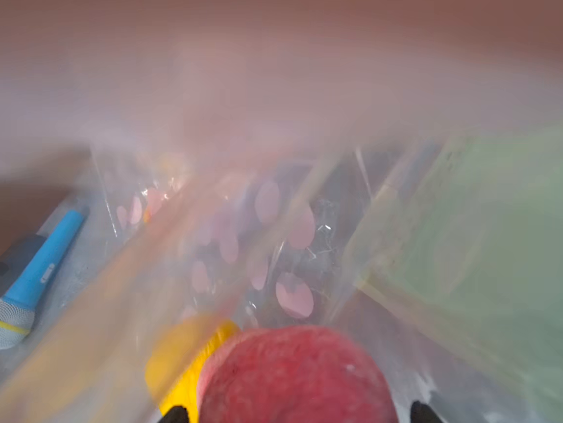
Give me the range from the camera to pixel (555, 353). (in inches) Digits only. 7.9
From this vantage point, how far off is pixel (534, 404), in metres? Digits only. 0.195
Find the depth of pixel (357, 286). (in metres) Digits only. 0.277
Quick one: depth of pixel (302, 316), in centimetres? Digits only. 28.8
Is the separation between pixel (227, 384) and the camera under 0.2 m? yes
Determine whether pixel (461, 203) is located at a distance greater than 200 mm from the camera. yes
